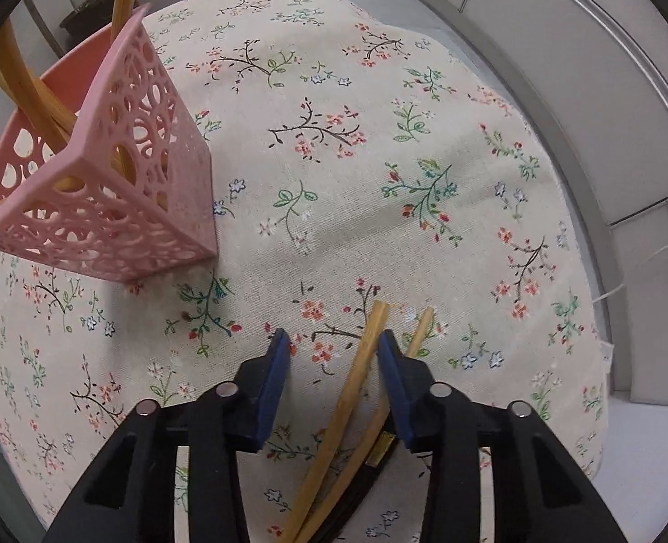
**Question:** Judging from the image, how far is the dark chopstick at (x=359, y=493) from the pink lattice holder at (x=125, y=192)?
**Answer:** 0.157 m.

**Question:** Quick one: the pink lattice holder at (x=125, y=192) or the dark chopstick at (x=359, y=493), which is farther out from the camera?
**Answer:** The dark chopstick.

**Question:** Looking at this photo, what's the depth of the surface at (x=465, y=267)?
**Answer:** 0.136 m.

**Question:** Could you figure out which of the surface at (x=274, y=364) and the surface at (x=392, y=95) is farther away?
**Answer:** The surface at (x=392, y=95).

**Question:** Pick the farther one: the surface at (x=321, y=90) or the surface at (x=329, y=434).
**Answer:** The surface at (x=321, y=90).

